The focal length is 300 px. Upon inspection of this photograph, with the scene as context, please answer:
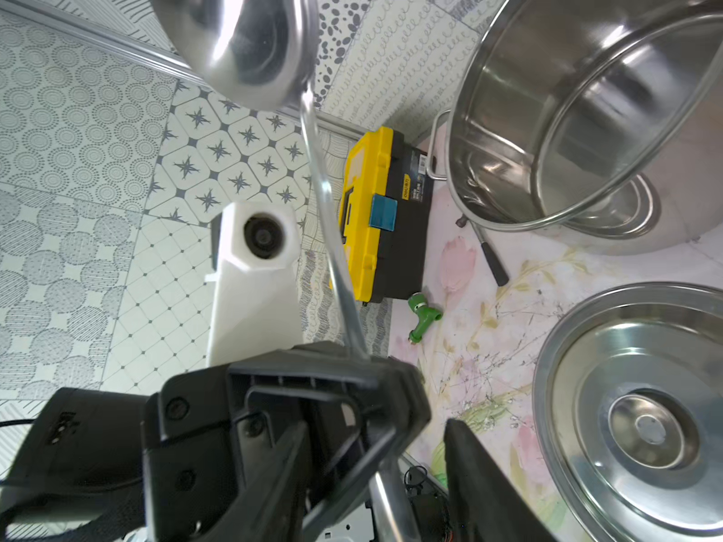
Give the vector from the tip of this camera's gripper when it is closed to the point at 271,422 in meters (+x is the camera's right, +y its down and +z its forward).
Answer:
(-0.038, 0.004, 0.020)

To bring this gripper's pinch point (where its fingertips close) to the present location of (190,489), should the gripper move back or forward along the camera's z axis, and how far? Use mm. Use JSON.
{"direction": "forward", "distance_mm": 18}

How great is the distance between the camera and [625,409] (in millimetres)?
296

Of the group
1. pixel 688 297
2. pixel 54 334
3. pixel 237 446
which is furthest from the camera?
pixel 54 334

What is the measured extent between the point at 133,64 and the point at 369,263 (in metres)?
0.653

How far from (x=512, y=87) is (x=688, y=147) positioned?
0.243 metres

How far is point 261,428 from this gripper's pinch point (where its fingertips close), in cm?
4.9

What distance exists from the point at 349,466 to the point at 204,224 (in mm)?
723

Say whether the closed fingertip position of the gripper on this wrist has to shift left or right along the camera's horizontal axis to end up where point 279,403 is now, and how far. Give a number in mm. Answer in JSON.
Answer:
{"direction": "left", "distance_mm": 35}

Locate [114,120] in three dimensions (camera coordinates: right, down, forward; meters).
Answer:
(-0.515, -0.293, 0.647)

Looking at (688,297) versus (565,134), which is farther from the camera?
(565,134)

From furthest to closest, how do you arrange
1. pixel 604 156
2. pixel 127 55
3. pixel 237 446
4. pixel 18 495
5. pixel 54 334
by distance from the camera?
pixel 127 55
pixel 54 334
pixel 604 156
pixel 18 495
pixel 237 446

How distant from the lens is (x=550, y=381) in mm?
383

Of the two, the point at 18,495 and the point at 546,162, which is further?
the point at 546,162

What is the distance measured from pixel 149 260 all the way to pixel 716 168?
2.751 ft

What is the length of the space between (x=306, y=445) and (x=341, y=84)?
29.72 inches

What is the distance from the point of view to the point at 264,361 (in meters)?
0.119

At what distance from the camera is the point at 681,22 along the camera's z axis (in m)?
0.302

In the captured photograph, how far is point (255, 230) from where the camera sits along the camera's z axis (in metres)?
0.153

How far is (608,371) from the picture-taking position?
0.317 metres

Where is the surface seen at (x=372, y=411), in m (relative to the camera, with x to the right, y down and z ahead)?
(0.003, 0.035, 0.083)

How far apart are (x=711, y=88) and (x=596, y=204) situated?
3.04 inches

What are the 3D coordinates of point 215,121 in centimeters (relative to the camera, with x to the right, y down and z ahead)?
(-34.4, -32.9, 72.4)

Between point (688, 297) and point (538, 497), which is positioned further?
point (538, 497)

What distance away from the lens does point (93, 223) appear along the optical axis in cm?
62.2

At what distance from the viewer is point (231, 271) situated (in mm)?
149

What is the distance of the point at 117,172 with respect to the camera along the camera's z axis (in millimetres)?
643
